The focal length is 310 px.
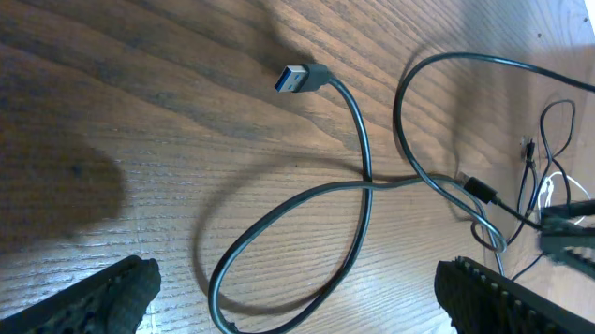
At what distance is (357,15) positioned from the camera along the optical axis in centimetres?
18.0

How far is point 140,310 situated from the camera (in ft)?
0.273

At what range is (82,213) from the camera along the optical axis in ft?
0.342

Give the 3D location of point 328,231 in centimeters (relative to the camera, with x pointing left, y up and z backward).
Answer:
(-1.9, -4.0, -18.9)

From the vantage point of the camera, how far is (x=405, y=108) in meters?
0.227

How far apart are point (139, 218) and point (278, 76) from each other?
0.291ft

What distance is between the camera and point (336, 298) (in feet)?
0.671

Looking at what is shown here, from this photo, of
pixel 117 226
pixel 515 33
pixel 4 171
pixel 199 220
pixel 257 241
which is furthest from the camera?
pixel 515 33

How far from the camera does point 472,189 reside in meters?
0.304

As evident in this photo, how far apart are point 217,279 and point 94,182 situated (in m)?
0.066

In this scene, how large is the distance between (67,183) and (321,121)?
0.119 m

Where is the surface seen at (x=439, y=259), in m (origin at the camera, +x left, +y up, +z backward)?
(-0.146, -0.095, -0.309)

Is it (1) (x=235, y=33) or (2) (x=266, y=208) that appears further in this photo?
(2) (x=266, y=208)

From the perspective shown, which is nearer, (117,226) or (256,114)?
(117,226)

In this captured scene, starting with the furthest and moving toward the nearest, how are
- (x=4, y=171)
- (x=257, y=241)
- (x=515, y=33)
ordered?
(x=515, y=33), (x=257, y=241), (x=4, y=171)

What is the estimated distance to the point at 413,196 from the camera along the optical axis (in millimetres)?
254

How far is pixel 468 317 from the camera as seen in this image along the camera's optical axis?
0.077 metres

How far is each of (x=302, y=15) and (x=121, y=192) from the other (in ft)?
0.383

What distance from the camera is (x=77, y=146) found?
100 millimetres

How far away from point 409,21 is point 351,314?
0.705 feet

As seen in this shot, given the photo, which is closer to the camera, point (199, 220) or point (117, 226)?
point (117, 226)

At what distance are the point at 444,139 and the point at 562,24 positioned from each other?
451 mm

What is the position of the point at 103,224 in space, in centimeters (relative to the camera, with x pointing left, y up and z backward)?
(7.0, -2.1, -10.9)
